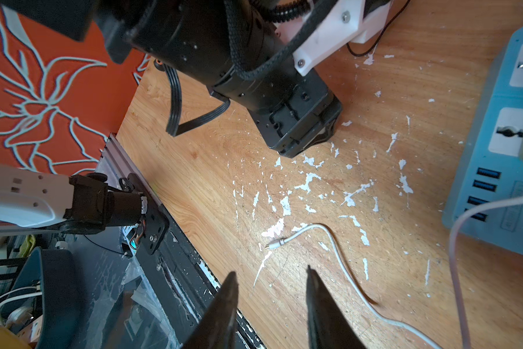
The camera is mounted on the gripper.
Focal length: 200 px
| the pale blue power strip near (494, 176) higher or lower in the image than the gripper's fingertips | higher |
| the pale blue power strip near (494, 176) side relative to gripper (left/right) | right |
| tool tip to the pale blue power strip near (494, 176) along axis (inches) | 3 |
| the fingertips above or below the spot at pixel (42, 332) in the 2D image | above |
